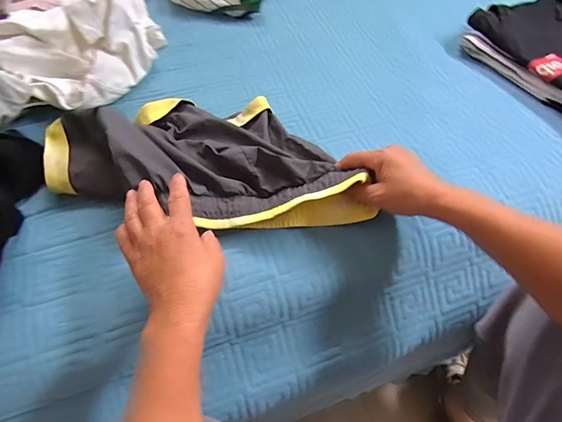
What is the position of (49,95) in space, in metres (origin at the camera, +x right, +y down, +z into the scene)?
(-0.349, -0.174, 0.559)

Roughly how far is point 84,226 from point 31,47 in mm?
309

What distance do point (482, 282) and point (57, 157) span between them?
59.7cm

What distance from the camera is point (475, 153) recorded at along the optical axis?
557mm

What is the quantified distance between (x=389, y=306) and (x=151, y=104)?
42.7 centimetres

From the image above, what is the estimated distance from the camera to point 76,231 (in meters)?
0.46

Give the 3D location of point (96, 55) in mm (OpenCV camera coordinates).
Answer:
(-281, -237, 567)

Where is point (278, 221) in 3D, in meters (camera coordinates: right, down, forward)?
(-0.003, 0.014, 0.472)

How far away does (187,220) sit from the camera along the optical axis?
0.37 metres

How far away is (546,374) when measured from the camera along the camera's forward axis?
40.6cm

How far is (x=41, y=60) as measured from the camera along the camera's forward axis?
562mm

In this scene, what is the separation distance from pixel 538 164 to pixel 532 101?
15.5cm

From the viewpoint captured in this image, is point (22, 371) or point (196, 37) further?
point (196, 37)

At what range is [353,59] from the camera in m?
0.70

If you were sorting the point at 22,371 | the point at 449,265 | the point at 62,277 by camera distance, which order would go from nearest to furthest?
the point at 22,371
the point at 62,277
the point at 449,265

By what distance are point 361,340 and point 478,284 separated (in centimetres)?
18.2

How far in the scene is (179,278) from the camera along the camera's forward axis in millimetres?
334

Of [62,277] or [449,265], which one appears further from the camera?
[449,265]

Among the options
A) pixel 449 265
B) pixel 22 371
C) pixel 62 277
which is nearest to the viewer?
pixel 22 371

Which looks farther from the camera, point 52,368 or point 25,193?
point 25,193

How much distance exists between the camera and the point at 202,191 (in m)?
0.46

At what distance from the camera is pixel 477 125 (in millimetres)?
599

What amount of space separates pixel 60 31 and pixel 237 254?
468mm
